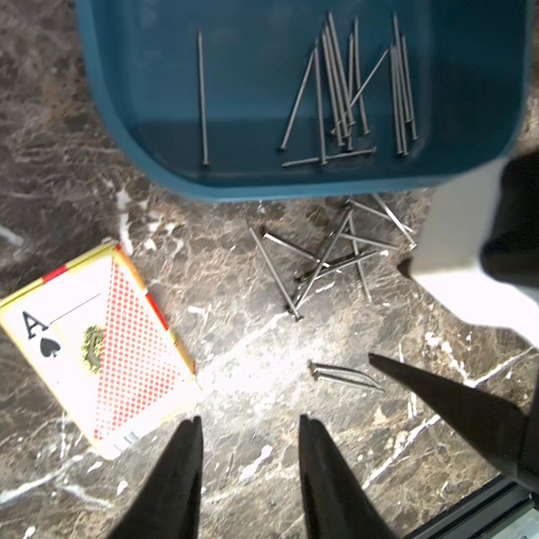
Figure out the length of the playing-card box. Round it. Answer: around 4 in
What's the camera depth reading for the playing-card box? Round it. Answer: around 6 in
